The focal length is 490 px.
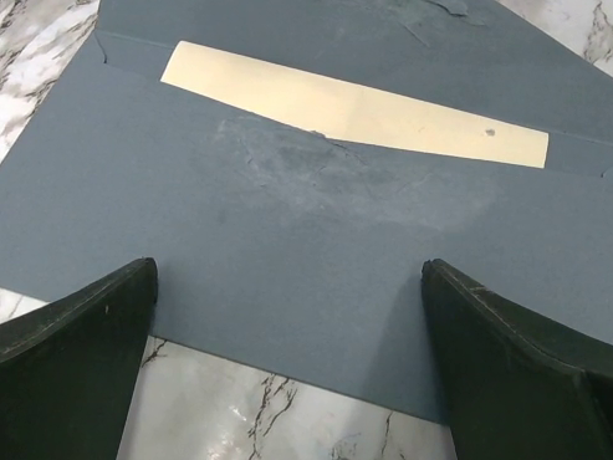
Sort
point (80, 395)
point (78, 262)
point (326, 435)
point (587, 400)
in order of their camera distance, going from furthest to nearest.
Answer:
point (78, 262) > point (326, 435) > point (80, 395) > point (587, 400)

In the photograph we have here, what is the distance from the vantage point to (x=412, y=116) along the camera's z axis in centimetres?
17.6

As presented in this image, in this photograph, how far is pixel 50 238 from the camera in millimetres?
160

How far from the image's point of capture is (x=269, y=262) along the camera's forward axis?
6.10 inches

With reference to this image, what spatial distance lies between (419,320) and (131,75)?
141mm

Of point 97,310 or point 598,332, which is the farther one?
point 598,332

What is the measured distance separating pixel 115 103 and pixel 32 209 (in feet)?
0.16

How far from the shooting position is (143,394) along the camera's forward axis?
14.1 centimetres

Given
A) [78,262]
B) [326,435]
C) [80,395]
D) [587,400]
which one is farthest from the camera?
[78,262]

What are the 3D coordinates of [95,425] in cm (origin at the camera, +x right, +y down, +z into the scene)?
(-4.6, 4.3, 10.8)

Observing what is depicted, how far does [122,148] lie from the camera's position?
173 mm

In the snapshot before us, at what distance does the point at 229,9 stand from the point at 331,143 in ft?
0.23

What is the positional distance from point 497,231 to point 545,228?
0.02 meters

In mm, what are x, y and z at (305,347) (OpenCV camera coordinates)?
(0, 35, 145)

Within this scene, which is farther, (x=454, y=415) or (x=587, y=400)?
(x=454, y=415)

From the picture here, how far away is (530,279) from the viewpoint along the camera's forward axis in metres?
0.15

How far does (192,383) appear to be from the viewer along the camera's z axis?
0.467ft

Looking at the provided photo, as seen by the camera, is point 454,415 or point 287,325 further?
point 287,325

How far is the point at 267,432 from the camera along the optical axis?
5.39 inches

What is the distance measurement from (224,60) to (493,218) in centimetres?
11.6

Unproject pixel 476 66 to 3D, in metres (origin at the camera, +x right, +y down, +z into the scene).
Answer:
(0.063, -0.060, 0.176)

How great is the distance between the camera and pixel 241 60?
187 mm

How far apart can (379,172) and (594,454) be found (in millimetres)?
116
